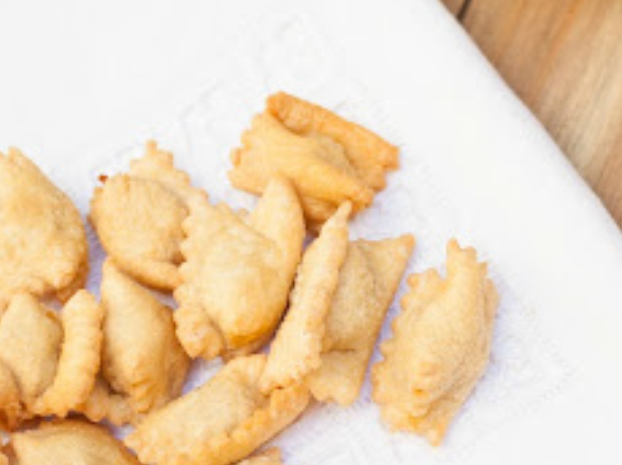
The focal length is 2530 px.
The fried pastry near column 436, row 347 lies at roughly 57.8 centimetres from the camera.
The point at column 28, row 455 lies at roughly 58.8 centimetres from the camera.
The pile of fried pastries near column 136, row 355 lies at roughly 59.1 centimetres from the camera.
The point at column 136, row 320 lies at roughly 59.4 centimetres from the camera.
The point at column 450, row 128 lies at roughly 61.0 centimetres from the camera.
The point at column 252, row 431 lies at roughly 58.3 centimetres from the camera.
In the real scene, the fried pastry near column 436, row 347 and the pile of fried pastries near column 136, row 355 are separated by 7.1 centimetres, point to point.
